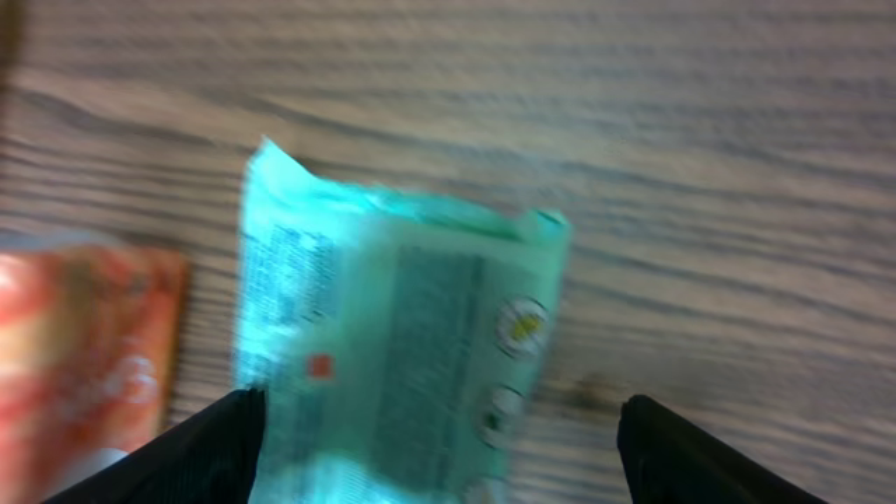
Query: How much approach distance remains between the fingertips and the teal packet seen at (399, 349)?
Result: 10 mm
